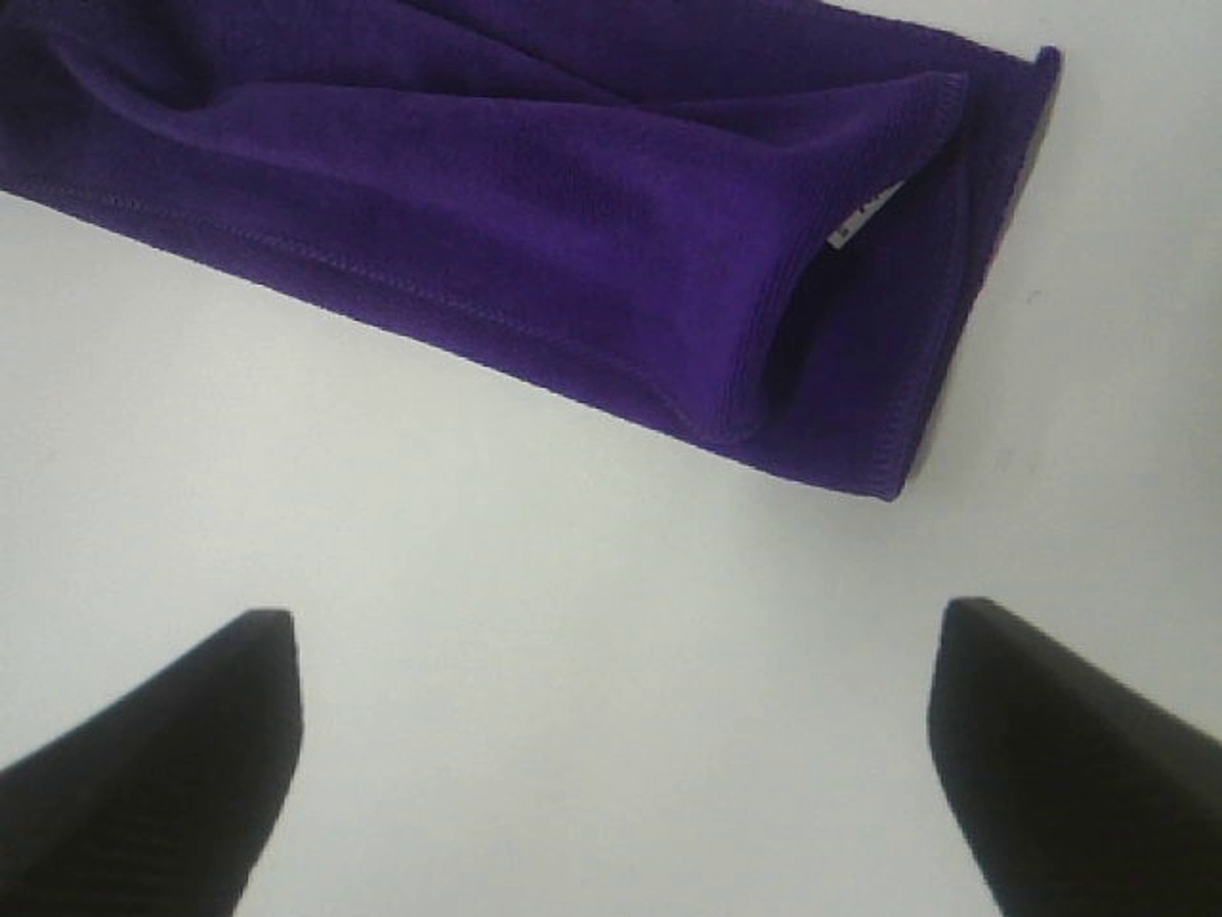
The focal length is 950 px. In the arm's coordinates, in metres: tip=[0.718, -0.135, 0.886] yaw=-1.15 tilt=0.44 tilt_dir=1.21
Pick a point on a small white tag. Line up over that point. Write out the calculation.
Small white tag: pixel (869, 213)
Where the gripper would land: (747, 535)
Offset right in the picture ≈ 0.026 m
Offset up in the picture ≈ 0.073 m
Picture right, in the arm's axes = (cos(yaw), sin(yaw)) = (cos(-1.15), sin(-1.15)) = (0.408, -0.913)
Picture up, in the arm's axes = (-sin(yaw), cos(yaw)) = (0.913, 0.408)
Move = offset right * picture right + offset up * picture up = 0.026 * (0.408, -0.913) + 0.073 * (0.913, 0.408) = (0.077, 0.006) m
New position = tip + move = (0.718, -0.135) + (0.077, 0.006) = (0.795, -0.129) m
Length of the move = sqrt(0.077^2 + 0.006^2) = 0.077 m
Lined up before the move (within 0.02 m)? 0.077 >= 0.02, so no
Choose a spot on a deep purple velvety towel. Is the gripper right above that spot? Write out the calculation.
Deep purple velvety towel: pixel (480, 213)
Where the gripper would land: (747, 535)
Offset right in the picture ≈ -0.065 m
Offset up in the picture ≈ 0.076 m
Picture right, in the arm's axes = (cos(yaw), sin(yaw)) = (cos(-1.15), sin(-1.15)) = (0.408, -0.913)
Picture up, in the arm's axes = (-sin(yaw), cos(yaw)) = (0.913, 0.408)
Move = offset right * picture right + offset up * picture up = -0.065 * (0.408, -0.913) + 0.076 * (0.913, 0.408) = (0.043, 0.090) m
New position = tip + move = (0.718, -0.135) + (0.043, 0.090) = (0.761, -0.045) m
Length of the move = sqrt(0.043^2 + 0.090^2) = 0.100 m
Lined up (within 0.02 m)? 0.100 >= 0.02, so no
